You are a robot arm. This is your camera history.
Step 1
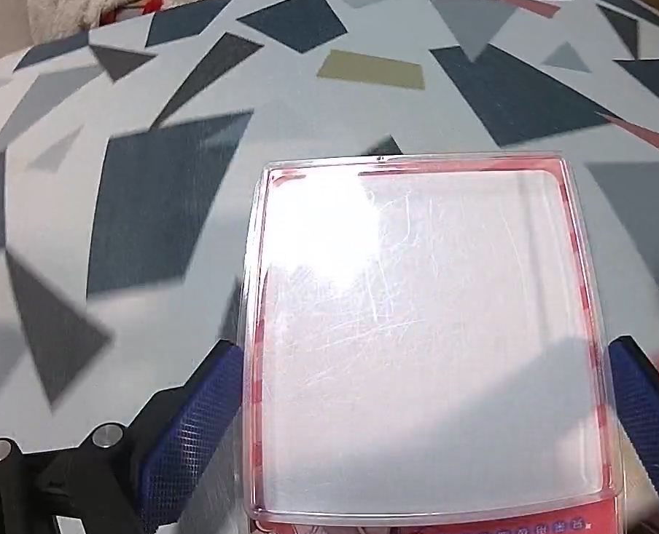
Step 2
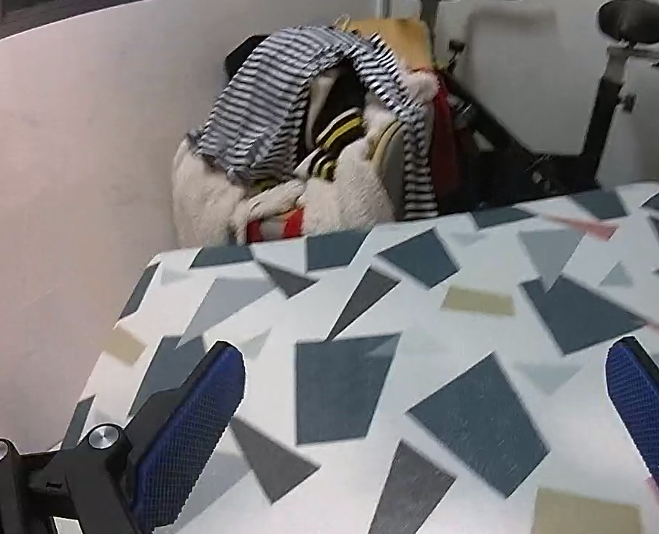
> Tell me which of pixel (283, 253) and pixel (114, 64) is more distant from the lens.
Pixel (114, 64).
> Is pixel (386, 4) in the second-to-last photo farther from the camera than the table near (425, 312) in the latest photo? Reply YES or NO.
NO.
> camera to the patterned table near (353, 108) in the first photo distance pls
Approx. 303 millimeters.
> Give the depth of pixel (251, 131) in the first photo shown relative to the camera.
Approx. 296 millimeters.
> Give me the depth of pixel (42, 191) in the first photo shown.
Approx. 283 millimeters.
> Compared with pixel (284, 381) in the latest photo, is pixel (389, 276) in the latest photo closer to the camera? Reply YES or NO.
NO.
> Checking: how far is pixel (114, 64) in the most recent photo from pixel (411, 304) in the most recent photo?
Approx. 940 millimeters.
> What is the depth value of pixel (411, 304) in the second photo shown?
Approx. 532 millimeters.
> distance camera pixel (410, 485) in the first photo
Approx. 101 millimeters.
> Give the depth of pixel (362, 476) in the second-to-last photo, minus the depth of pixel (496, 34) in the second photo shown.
-1176 millimeters.
